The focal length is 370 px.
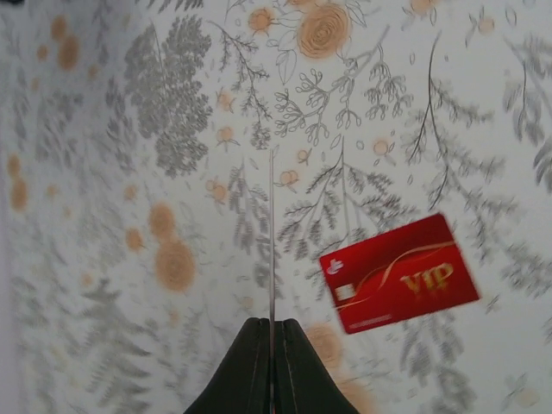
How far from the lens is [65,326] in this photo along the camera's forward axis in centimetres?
38.9

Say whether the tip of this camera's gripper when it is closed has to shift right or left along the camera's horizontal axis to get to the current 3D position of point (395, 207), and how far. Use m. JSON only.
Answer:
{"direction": "right", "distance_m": 0.075}

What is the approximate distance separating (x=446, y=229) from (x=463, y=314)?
0.049 m

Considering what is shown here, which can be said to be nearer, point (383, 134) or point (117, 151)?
point (383, 134)

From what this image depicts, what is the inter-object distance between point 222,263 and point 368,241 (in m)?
0.118

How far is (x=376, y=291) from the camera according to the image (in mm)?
239

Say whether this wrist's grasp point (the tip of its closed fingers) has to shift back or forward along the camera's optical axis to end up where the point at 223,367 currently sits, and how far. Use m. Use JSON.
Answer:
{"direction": "back", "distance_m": 0.029}

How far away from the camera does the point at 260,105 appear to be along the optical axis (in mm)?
287

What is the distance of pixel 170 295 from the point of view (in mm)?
321

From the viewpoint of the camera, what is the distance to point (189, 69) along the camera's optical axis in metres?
0.323

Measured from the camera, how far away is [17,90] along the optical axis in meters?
0.457

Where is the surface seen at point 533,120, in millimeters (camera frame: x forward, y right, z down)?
(204, 140, -47)

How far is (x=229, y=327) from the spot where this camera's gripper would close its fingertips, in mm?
207

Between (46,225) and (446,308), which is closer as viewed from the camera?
(446,308)

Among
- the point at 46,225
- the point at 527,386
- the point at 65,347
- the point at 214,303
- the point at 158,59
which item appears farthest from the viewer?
the point at 46,225

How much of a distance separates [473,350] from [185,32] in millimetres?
325

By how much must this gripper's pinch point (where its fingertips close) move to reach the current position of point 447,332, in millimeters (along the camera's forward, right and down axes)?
(124, 100, 39)

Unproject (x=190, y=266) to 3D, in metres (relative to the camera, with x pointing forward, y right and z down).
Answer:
(0.312, -0.072, 0.050)

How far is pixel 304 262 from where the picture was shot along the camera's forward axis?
26.4 cm

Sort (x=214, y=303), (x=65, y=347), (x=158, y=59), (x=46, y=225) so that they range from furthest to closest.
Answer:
(x=46, y=225) > (x=65, y=347) > (x=158, y=59) > (x=214, y=303)

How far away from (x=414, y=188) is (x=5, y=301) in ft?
1.556

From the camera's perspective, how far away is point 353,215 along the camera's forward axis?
0.249 meters

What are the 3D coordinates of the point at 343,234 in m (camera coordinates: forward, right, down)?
(0.251, 0.045, 0.018)

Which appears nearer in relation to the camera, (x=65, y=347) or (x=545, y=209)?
(x=545, y=209)

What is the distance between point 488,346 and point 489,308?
21mm

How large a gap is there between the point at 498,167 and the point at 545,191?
0.084 feet

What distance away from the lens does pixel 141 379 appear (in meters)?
0.333
